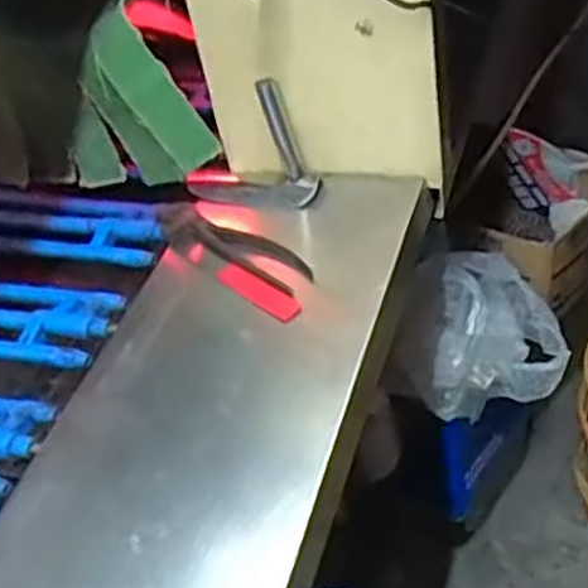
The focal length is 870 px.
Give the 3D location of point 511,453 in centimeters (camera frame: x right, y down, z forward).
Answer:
(34.9, 25.6, 136.2)

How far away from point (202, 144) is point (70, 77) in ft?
0.47

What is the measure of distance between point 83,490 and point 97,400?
0.09 meters

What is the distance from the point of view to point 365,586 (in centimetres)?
136.9

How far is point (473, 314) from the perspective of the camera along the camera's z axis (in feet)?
3.16

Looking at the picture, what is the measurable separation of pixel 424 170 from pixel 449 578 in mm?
737

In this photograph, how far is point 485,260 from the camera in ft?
3.73

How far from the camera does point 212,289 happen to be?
824 mm

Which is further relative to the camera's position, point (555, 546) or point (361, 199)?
point (555, 546)

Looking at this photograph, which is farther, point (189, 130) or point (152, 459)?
point (189, 130)

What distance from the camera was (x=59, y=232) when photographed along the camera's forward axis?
1047mm

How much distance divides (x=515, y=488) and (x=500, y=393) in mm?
321

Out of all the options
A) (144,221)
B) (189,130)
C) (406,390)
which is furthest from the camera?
(406,390)

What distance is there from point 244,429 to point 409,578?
0.78m

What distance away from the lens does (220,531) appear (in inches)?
25.05

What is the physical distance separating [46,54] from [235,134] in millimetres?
198

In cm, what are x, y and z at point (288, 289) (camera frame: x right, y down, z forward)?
(-0.3, -0.4, 80.8)

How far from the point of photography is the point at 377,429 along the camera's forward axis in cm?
110.8

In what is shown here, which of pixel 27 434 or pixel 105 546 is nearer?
pixel 105 546

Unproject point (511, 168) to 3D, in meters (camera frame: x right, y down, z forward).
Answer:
(0.387, -0.223, 1.511)

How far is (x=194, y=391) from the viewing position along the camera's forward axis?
744 mm

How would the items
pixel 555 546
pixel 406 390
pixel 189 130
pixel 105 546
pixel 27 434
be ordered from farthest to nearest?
pixel 555 546, pixel 406 390, pixel 189 130, pixel 27 434, pixel 105 546

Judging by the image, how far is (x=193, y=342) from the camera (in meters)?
0.78
